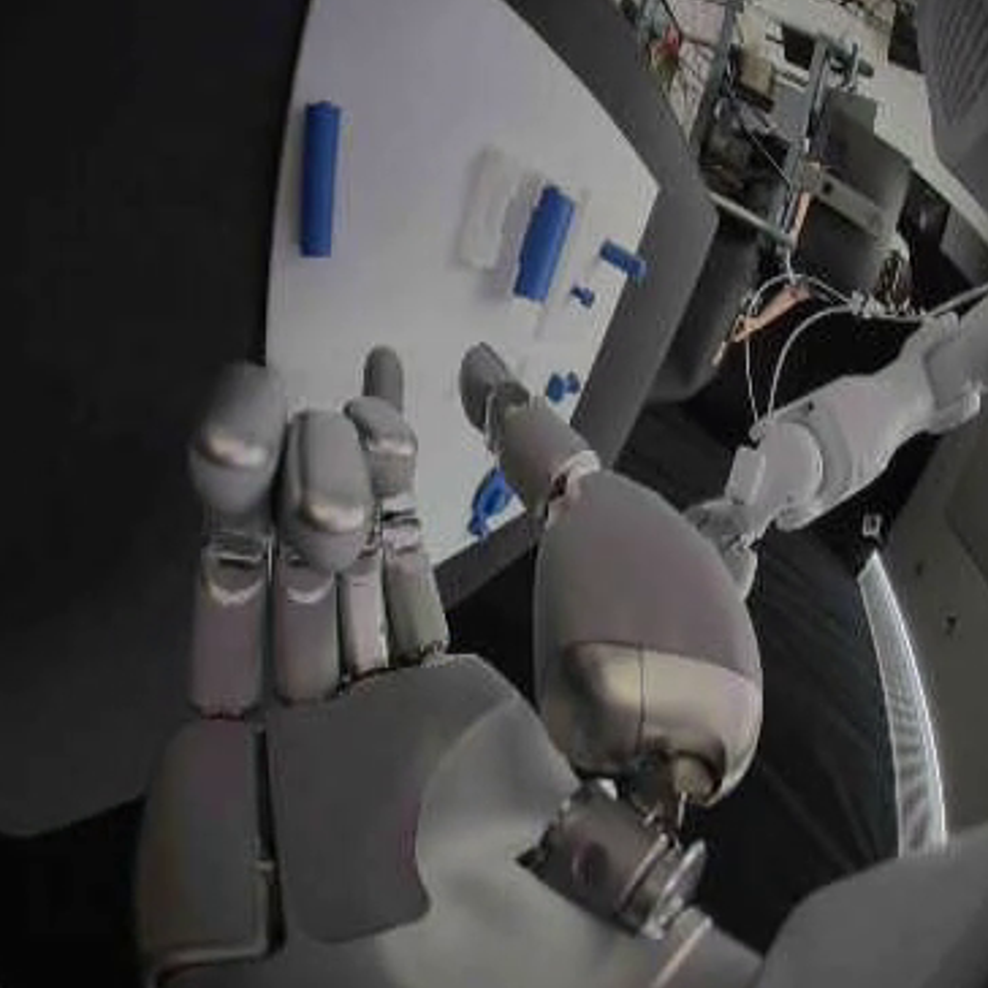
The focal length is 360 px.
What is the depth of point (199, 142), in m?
0.099
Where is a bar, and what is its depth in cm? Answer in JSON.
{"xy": [321, 180], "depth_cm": 12.1}
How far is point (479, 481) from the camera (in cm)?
36.8
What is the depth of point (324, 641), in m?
0.082
